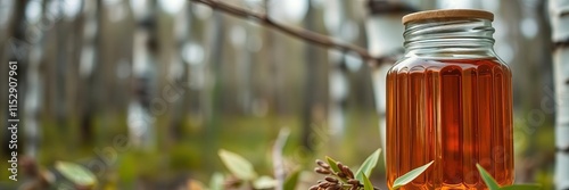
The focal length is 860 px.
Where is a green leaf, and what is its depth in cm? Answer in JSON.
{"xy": [76, 173], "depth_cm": 93.3}
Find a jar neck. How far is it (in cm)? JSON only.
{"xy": [450, 39], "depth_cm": 65.9}
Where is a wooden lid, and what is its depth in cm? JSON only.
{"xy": [447, 15], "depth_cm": 64.3}
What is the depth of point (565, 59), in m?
0.782
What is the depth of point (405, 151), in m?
0.670
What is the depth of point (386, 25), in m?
0.893
